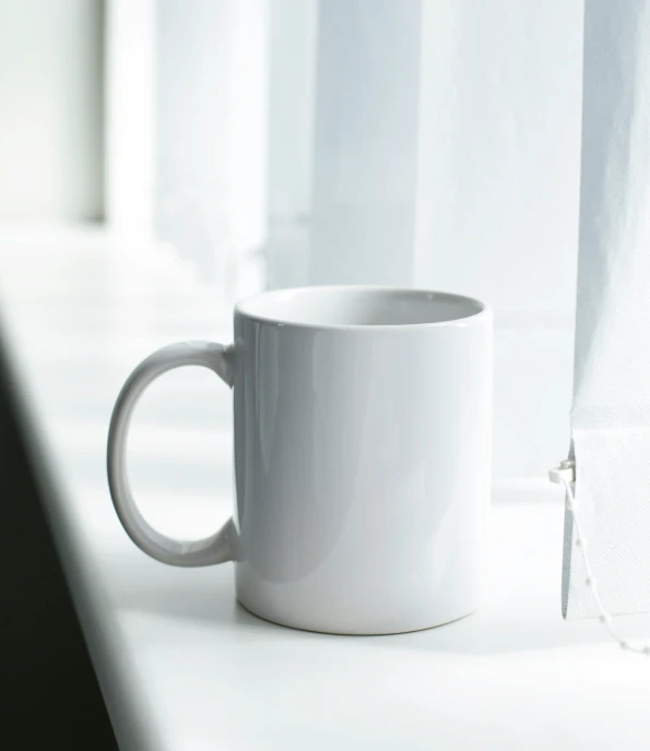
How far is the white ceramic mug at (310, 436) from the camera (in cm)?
74.9
